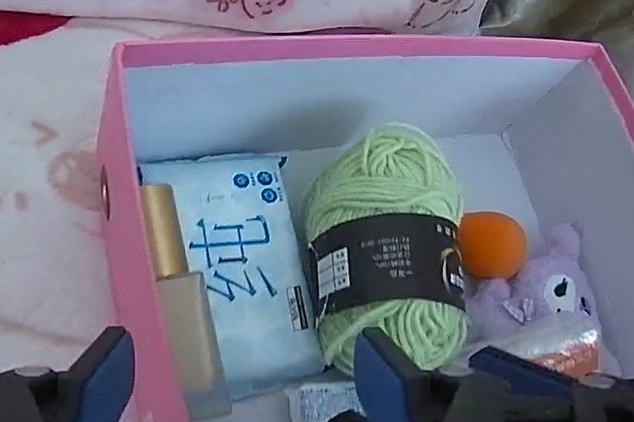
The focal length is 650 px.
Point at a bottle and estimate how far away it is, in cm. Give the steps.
Pixel: (189, 330)
Edges: (158, 184), (209, 417)
Apparent span = sqrt((209 - 158)^2 + (417 - 184)^2) = 239 px
Actual span ≈ 11.1 cm
Depth = focal length * actual span / apparent span = 650 * 11.1 / 239 = 30.2 cm
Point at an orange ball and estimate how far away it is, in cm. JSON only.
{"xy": [489, 236], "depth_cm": 35.4}
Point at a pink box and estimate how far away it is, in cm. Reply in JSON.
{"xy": [542, 134], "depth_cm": 39.8}
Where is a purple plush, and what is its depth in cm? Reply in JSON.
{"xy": [551, 283], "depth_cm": 34.6}
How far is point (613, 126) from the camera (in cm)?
33.9
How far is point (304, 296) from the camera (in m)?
0.32
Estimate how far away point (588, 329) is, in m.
0.30
